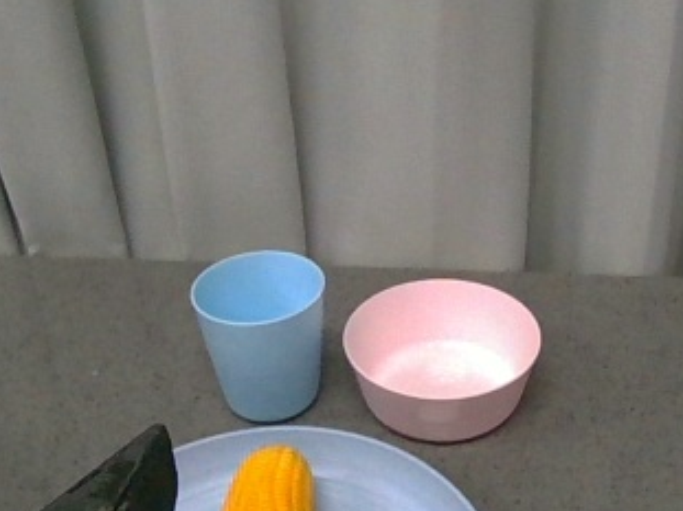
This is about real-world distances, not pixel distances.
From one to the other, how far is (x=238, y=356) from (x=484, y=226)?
0.236m

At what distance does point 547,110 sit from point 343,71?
0.498 feet

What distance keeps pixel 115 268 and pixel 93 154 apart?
89 millimetres

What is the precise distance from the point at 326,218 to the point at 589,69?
228 mm

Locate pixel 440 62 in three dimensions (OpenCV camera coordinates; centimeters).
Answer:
(6.6, -12.9, 57.9)

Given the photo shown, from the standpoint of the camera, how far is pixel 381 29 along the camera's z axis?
0.588 m

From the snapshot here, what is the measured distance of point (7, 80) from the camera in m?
0.634

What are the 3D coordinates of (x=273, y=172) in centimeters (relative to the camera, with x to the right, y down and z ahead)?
(-4.8, -6.2, 65.3)

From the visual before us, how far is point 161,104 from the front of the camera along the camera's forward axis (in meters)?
0.629

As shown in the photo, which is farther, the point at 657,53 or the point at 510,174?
the point at 510,174

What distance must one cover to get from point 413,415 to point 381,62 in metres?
0.248

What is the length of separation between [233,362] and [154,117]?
23.6 cm

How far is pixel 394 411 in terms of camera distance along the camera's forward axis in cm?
50.0

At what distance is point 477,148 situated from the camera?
61.7 centimetres

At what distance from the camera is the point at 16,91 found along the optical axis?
0.640m

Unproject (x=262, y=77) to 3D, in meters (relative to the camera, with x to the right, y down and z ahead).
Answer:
(-0.053, -0.123, 0.614)

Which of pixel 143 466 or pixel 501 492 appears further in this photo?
pixel 501 492

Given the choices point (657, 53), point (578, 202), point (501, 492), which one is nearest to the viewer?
point (501, 492)

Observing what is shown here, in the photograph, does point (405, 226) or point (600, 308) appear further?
point (405, 226)

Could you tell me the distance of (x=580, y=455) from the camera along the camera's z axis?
491 mm

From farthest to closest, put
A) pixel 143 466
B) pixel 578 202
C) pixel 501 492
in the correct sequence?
pixel 578 202, pixel 501 492, pixel 143 466

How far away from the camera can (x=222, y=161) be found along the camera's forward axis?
65.1cm

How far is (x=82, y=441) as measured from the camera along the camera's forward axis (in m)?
0.537
